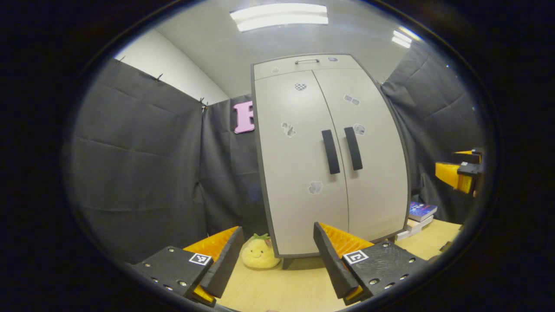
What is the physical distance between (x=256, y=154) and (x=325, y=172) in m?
0.686

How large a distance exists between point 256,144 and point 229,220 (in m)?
0.873

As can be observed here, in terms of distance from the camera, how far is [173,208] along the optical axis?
2.176 ft

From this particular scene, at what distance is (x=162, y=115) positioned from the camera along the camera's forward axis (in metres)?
0.679

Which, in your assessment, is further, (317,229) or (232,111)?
(232,111)

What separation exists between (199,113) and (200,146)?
0.372m

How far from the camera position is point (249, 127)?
1082 mm

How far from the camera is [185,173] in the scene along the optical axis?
85.8 cm

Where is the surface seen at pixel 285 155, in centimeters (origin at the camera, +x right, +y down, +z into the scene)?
(3.1, -1.1, 45.4)

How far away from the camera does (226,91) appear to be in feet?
7.039

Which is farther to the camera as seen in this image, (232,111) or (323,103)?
(232,111)

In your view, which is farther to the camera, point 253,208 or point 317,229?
point 253,208

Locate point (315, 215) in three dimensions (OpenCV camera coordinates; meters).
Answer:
(0.129, 0.212, 0.408)

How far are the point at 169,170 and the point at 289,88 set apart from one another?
0.892 meters

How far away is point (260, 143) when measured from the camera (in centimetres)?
48.2

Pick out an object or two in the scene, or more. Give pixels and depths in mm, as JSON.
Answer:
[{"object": "yellow plush toy", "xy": [259, 253], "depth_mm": 507}, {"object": "shoe cabinet", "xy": [329, 156], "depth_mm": 385}]

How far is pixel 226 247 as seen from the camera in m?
0.091

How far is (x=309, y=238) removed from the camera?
0.404 meters
